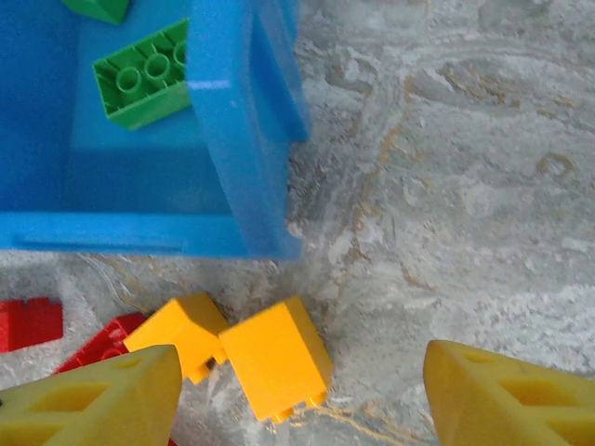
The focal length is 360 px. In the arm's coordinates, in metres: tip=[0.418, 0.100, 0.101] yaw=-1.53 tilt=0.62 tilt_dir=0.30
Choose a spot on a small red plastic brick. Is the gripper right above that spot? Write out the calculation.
Small red plastic brick: at (32, 322)
Spot straight below the gripper: (333, 322)
Offset right in the picture ≈ -0.150 m
Offset up in the picture ≈ 0.002 m
Picture right, in the arm's axes = (cos(yaw), sin(yaw)) = (cos(-1.53), sin(-1.53)) = (0.041, -0.999)
Picture up, in the arm's axes = (-sin(yaw), cos(yaw)) = (0.999, 0.041)
Move = offset right × picture right + offset up × picture up = -0.150 × (0.041, -0.999) + 0.002 × (0.999, 0.041) = (-0.004, 0.150) m
Target = tip + move = (0.418, 0.100) + (-0.004, 0.150) = (0.414, 0.250) m
Distance to move = √((-0.004)² + 0.150²) = 0.150 m
Lined up (within 0.02 m)? 0.150 ≥ 0.02, so no
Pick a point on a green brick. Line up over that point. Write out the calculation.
Green brick: at (143, 88)
Spot straight below the gripper: (333, 322)
Offset right in the picture ≈ -0.087 m
Offset up in the picture ≈ 0.116 m
Picture right, in the arm's axes = (cos(yaw), sin(yaw)) = (cos(-1.53), sin(-1.53)) = (0.041, -0.999)
Picture up, in the arm's axes = (-sin(yaw), cos(yaw)) = (0.999, 0.041)
Move = offset right × picture right + offset up × picture up = -0.087 × (0.041, -0.999) + 0.116 × (0.999, 0.041) = (0.112, 0.092) m
Target = tip + move = (0.418, 0.100) + (0.112, 0.092) = (0.530, 0.192) m
Distance to move = √(0.112² + 0.092²) = 0.145 m
Lined up before moving (within 0.02 m)? 0.145 ≥ 0.02, so no
